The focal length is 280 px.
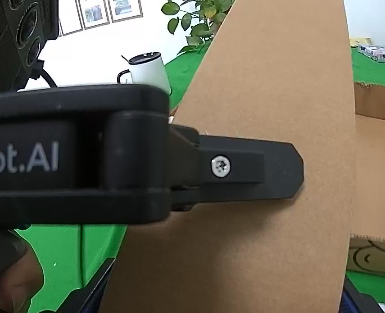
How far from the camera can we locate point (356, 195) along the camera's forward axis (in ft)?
1.008

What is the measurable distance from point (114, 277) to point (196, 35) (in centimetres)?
95.7

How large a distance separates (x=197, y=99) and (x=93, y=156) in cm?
7.5

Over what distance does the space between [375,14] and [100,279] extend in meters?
1.281

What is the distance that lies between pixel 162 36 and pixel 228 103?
4.762ft

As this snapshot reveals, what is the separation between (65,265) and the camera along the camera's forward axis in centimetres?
30.0

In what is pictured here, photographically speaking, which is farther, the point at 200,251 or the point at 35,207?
the point at 200,251

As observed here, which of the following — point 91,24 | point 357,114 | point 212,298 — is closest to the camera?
point 212,298

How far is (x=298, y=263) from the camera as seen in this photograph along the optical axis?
7.6 cm

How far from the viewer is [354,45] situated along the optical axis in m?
0.893

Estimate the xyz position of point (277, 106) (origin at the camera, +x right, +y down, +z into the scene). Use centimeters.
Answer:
(3.4, -2.1, 10.8)

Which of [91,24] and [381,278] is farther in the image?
[91,24]

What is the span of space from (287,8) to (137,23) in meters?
1.480

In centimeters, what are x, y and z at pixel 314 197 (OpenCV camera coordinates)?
(4.1, 1.3, 8.7)

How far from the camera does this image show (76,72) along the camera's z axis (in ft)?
6.065

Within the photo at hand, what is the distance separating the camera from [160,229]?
0.087m

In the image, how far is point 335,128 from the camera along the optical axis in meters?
0.102

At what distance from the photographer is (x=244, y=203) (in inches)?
3.46

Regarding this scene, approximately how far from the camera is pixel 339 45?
0.130 metres

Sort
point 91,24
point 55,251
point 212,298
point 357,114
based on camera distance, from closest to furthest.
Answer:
point 212,298
point 55,251
point 357,114
point 91,24

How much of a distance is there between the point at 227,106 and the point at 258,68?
0.029 metres

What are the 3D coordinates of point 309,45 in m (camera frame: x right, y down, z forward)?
(0.060, -0.061, 0.129)

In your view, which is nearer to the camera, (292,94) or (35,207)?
(35,207)
